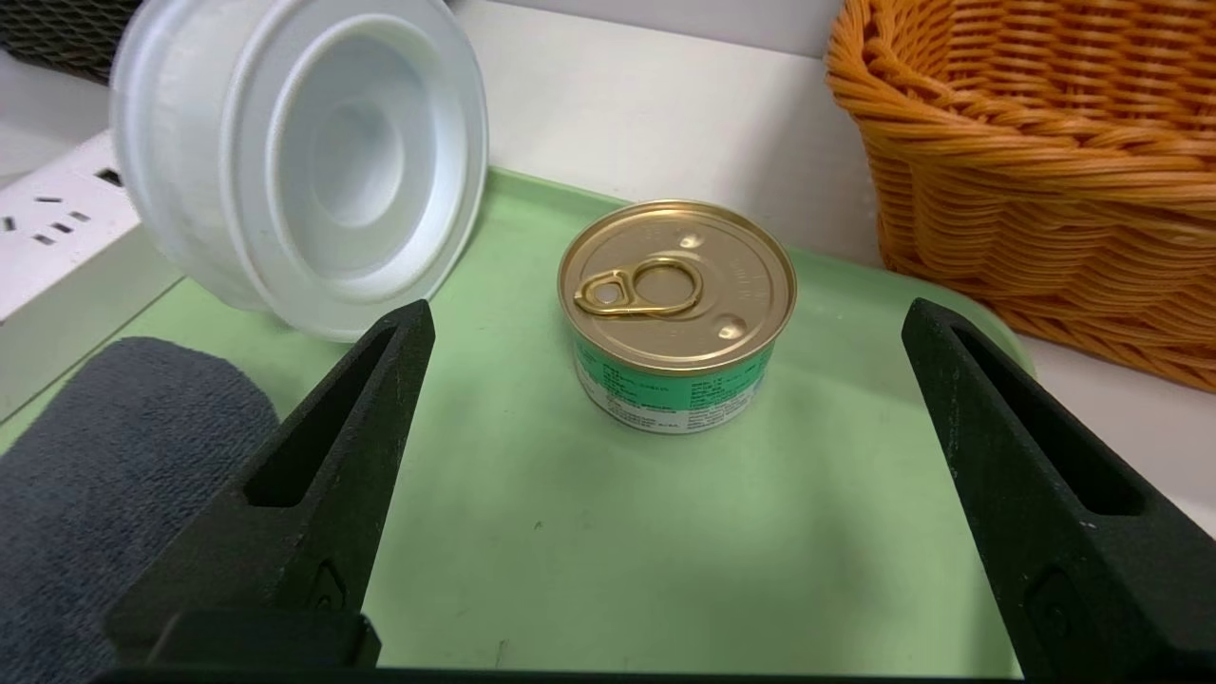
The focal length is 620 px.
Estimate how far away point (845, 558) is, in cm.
17.3
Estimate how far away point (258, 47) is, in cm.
13.9
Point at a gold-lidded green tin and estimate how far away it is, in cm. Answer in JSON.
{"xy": [677, 286], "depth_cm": 17.4}
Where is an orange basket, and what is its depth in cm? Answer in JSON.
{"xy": [1091, 198], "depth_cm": 13.6}
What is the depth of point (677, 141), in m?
0.301
